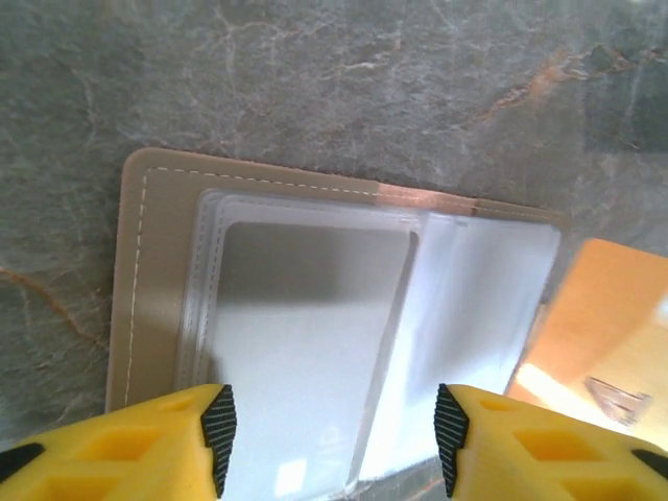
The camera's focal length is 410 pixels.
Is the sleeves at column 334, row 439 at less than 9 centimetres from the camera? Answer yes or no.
no
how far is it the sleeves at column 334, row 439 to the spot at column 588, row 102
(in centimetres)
14.9 centimetres
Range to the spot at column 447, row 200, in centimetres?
12.4 centimetres
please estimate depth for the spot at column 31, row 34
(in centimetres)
6.5 centimetres
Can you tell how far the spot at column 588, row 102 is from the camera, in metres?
0.151 metres
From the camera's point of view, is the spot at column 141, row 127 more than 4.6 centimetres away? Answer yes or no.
yes
